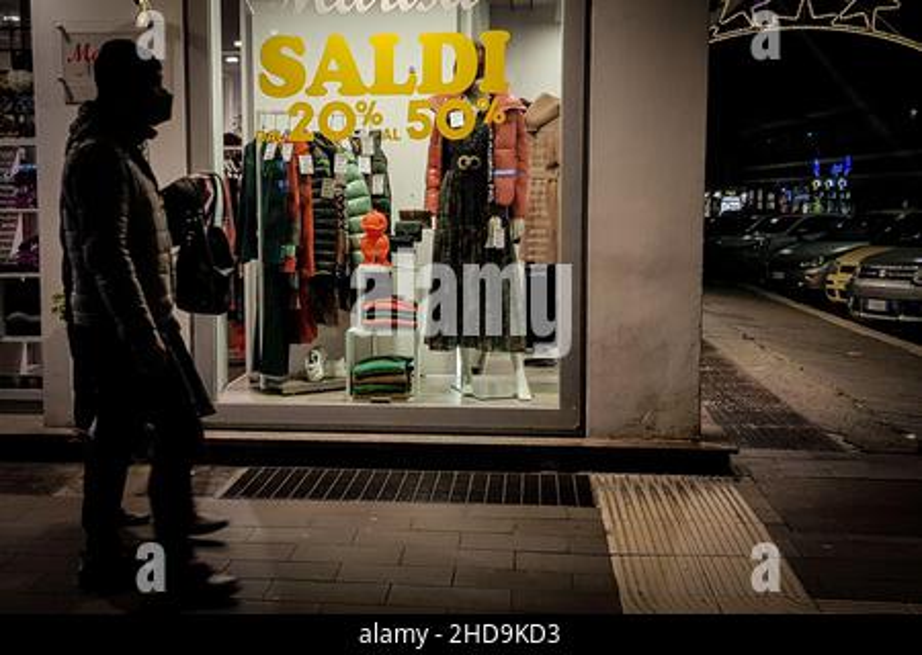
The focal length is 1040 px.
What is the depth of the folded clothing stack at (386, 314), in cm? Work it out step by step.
Opposite edges: (362, 311), (417, 313)
Actual size: about 39.1 cm
Apparent size = sqrt((417 - 362)^2 + (313 - 311)^2) = 55 px
Distance = focal length * actual size / apparent size = 1040 * 39.1 / 55 = 739.3 cm
